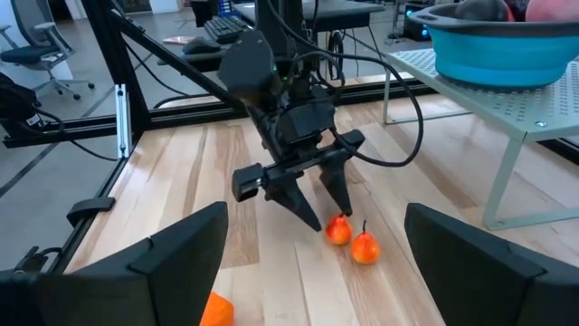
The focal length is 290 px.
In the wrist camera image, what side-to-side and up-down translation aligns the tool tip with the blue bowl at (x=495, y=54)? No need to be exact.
21 centimeters right and 6 centimeters up.
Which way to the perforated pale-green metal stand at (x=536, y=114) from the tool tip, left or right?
Should be right.
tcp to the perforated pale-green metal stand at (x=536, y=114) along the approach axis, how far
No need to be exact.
Approximately 21 centimeters.
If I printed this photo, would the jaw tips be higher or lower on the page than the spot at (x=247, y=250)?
In the photo, the jaw tips appear higher than the spot at (x=247, y=250).
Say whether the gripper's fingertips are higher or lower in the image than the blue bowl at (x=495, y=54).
The gripper's fingertips are lower in the image.
